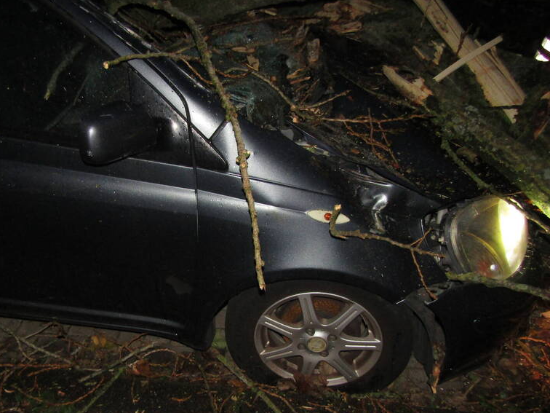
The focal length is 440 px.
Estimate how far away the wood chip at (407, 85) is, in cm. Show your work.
Edge pixels: (384, 65), (424, 104)
Actual size ≈ 34.5 cm
Apparent size = √((424 - 384)² + (104 - 65)²) = 56 px
Distance from the camera = focal length × actual size / apparent size = 440 × 34.5 / 56 = 271.1 cm
